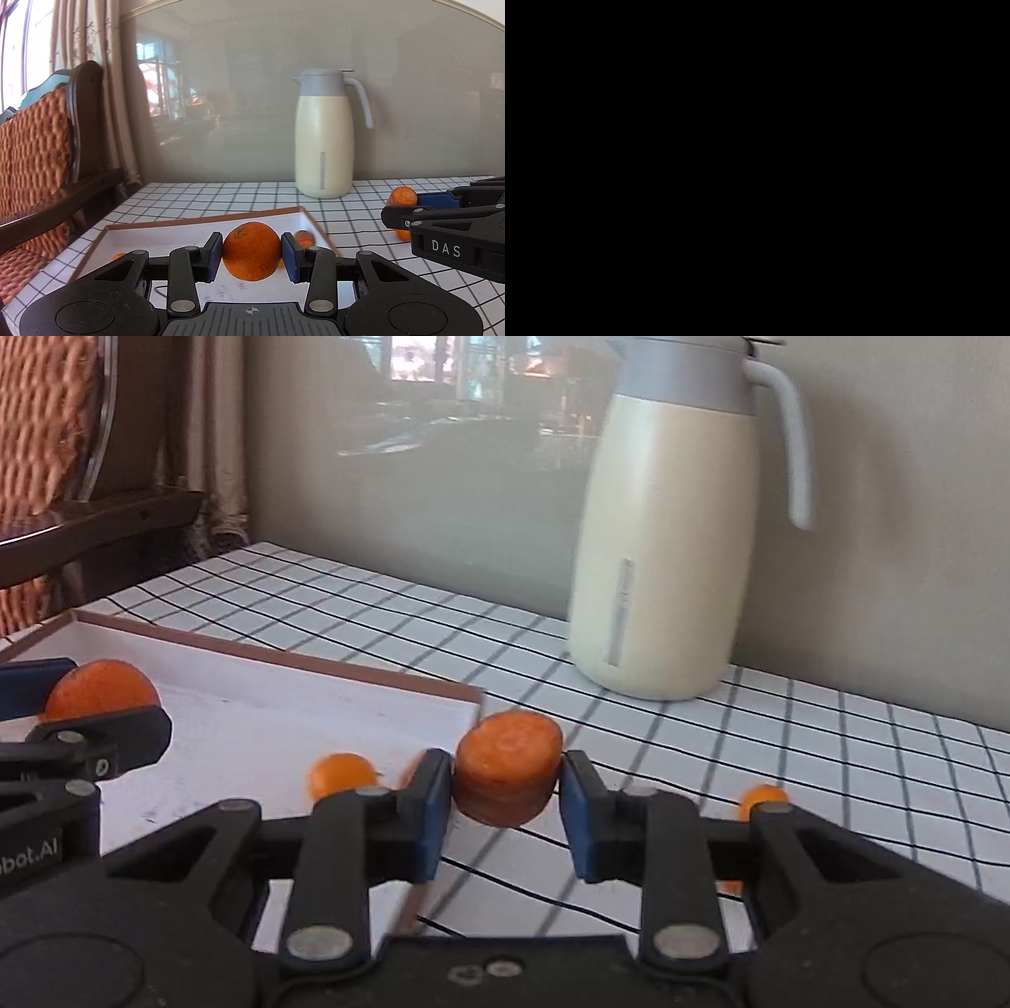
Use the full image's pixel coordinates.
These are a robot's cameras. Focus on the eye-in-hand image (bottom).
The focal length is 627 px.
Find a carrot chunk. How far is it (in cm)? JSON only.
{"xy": [509, 767], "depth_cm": 13.6}
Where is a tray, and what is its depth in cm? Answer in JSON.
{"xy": [254, 699], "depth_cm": 39.8}
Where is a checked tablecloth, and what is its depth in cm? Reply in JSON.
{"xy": [897, 769], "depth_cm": 38.2}
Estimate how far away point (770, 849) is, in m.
0.076
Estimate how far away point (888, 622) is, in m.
0.485
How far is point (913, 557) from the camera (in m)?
0.461
